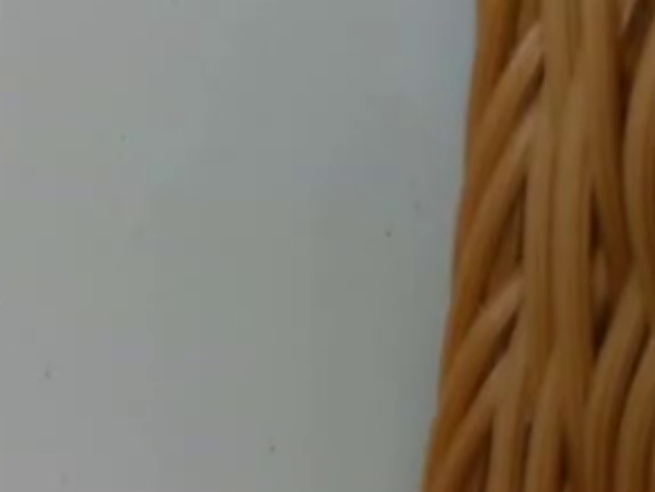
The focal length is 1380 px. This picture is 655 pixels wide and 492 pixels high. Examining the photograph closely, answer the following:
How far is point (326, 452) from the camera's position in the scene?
0.25 meters

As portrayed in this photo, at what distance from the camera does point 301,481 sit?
0.831 feet

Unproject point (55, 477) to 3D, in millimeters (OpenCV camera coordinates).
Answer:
(-47, 40, 234)

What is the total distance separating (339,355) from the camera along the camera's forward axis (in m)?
0.25

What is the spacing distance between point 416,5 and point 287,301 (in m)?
0.06

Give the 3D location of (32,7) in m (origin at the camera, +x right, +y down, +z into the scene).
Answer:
(-0.047, -0.038, 0.223)

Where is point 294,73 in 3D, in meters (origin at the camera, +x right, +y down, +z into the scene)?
(-0.006, -0.029, 0.240)

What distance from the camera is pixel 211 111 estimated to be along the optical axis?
0.23 m

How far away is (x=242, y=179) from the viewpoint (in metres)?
0.24

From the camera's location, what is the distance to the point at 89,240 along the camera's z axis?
231 mm

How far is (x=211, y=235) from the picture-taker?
0.780 ft

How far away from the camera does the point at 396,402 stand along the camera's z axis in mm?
259

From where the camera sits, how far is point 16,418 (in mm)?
229
